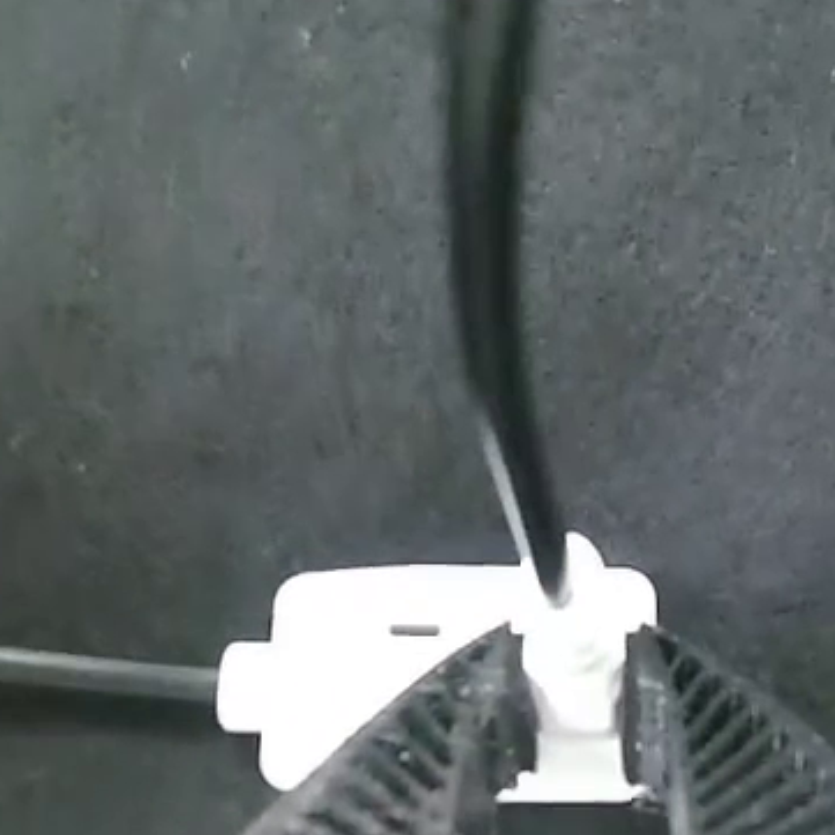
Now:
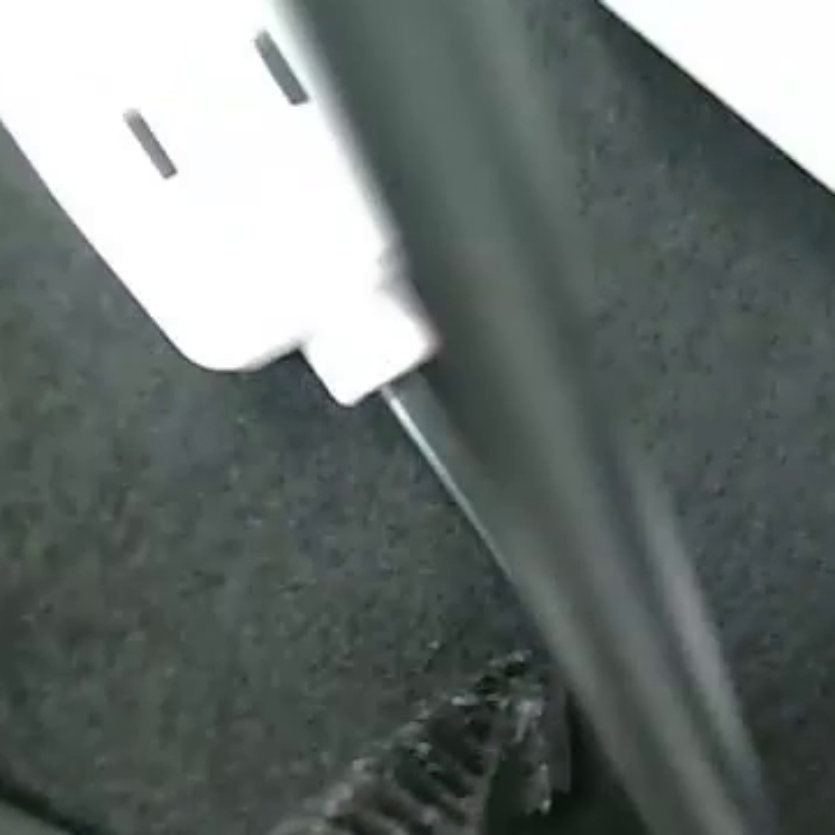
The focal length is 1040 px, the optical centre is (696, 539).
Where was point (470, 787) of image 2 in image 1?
on the gripper
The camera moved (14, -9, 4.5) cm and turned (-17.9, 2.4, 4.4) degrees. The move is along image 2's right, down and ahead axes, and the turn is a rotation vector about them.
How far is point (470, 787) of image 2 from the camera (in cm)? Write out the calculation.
Same point in image 1: it moves with the camera, so can't triangulate
Depth ≈ 10.2 cm
